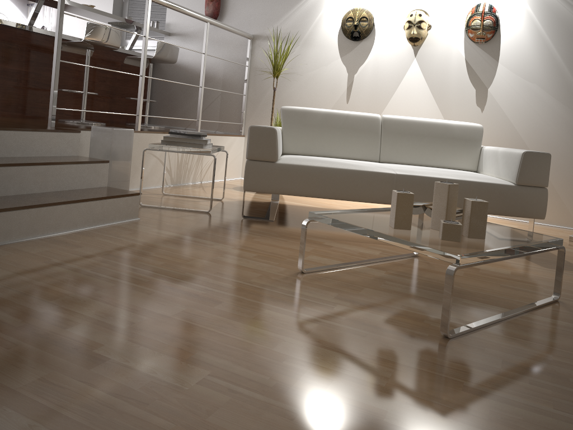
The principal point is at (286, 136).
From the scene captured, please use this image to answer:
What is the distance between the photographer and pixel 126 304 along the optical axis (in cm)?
151

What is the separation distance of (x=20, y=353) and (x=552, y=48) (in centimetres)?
402

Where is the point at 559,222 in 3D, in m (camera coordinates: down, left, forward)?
(0.67, -2.12, 3.82)

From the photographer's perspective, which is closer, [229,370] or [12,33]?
[229,370]

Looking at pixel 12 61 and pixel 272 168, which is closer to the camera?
pixel 272 168

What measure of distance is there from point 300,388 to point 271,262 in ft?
3.28

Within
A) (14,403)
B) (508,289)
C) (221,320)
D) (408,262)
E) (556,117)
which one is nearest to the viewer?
(14,403)

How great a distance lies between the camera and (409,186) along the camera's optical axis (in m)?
2.85

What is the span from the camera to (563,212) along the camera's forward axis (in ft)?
12.5

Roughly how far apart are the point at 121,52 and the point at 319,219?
153 inches

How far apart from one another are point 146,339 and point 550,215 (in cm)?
353

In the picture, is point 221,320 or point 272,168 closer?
point 221,320

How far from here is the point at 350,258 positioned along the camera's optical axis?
231 cm

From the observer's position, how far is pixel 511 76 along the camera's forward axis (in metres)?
3.99

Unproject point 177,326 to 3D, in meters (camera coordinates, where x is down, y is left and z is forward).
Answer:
(0.54, 0.31, 1.39)

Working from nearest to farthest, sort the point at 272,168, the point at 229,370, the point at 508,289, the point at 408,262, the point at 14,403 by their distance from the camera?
the point at 14,403 → the point at 229,370 → the point at 508,289 → the point at 408,262 → the point at 272,168

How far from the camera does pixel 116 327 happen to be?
1.34m

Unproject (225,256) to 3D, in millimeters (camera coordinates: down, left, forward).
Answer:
(525, 265, 2142)

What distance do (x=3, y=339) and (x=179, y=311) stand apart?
0.47 metres

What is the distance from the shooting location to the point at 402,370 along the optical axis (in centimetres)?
125

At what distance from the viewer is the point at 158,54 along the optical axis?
15.7ft

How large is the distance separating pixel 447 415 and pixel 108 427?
70cm

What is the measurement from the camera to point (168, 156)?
404 cm
